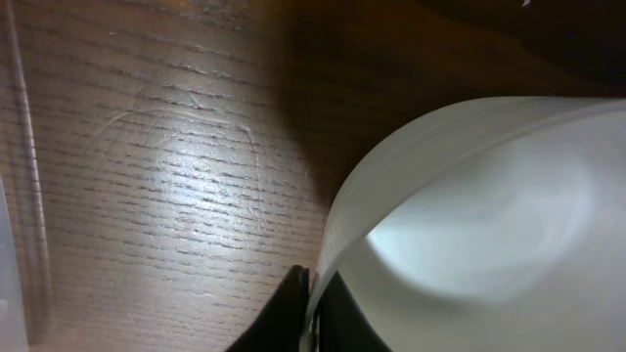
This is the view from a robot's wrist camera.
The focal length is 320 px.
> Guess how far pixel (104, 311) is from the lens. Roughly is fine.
13cm
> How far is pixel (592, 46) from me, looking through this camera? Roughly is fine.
9cm
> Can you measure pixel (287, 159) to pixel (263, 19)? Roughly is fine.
4cm
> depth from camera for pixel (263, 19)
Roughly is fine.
8cm
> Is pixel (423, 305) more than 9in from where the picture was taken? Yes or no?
No
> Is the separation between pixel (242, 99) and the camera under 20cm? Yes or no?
Yes
